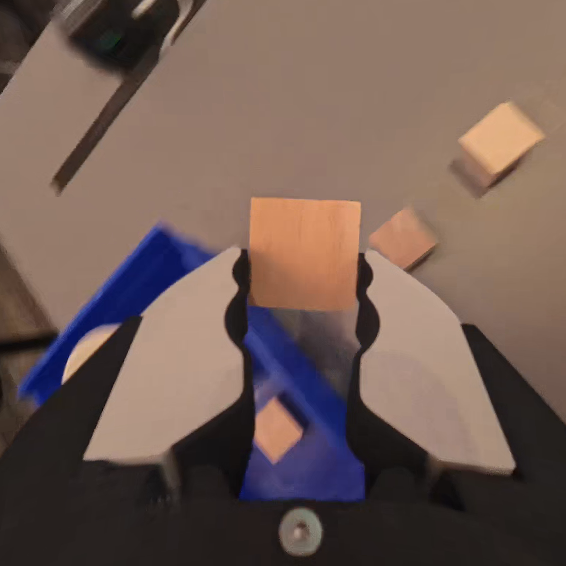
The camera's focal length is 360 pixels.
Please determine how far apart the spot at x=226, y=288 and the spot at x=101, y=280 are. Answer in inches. 16
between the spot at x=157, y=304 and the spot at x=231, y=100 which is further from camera spot at x=231, y=100
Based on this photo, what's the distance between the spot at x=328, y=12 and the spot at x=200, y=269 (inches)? 14
